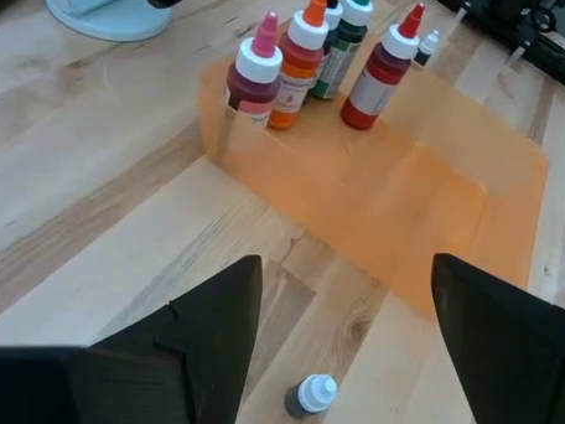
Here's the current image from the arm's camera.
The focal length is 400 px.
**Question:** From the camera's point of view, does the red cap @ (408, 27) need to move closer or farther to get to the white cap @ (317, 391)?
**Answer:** closer

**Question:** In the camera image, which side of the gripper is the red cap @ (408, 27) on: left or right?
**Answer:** right

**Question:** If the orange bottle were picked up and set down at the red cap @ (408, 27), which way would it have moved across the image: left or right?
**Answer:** right

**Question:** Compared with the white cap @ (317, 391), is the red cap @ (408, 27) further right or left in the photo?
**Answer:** right

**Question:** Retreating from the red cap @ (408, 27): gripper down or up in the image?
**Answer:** down

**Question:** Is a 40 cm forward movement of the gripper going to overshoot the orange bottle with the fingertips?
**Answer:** Yes.

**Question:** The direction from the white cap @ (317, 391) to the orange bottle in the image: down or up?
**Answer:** up

